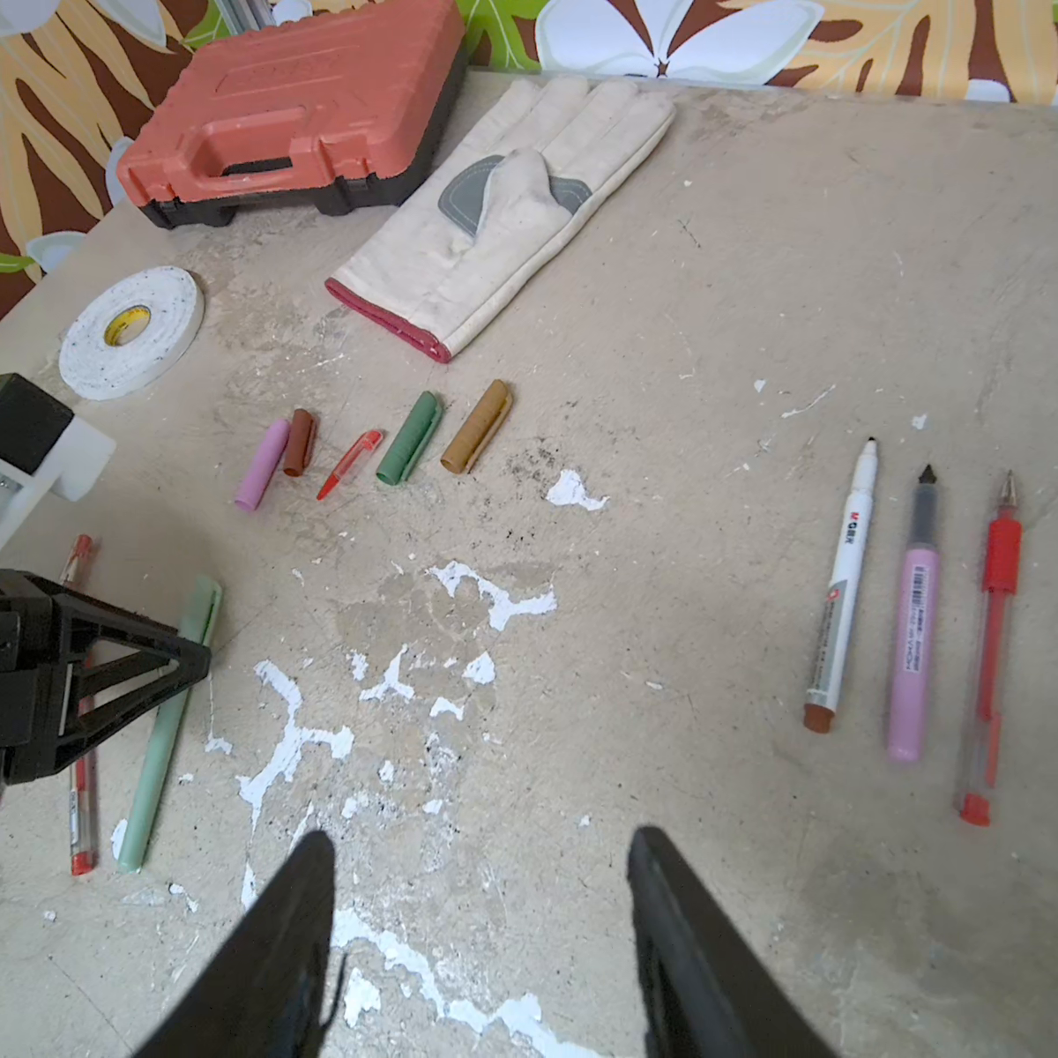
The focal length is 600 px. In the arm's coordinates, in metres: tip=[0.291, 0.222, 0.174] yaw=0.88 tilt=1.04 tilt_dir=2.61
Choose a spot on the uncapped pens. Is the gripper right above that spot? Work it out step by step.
Uncapped pens: at (991, 641)
Going straight down, the gripper lands at: (582, 899)
Gap right in the picture ≈ 0.162 m
Gap up in the picture ≈ 0.080 m
Picture right, in the arm's axes = (cos(yaw), sin(yaw)) = (cos(0.88), sin(0.88)) = (0.637, 0.771)
Picture up, in the arm's axes = (-sin(yaw), cos(yaw)) = (-0.771, 0.637)
Move = gap right * picture right + gap up * picture up = 0.162 * (0.637, 0.771) + 0.080 * (-0.771, 0.637) = (0.042, 0.176) m
Target = tip + move = (0.291, 0.222) + (0.042, 0.176) = (0.333, 0.398) m
Distance to move = sqrt(0.042^2 + 0.176^2) = 0.181 m
Lined up (within 0.02 m)? 0.181 >= 0.02, so no
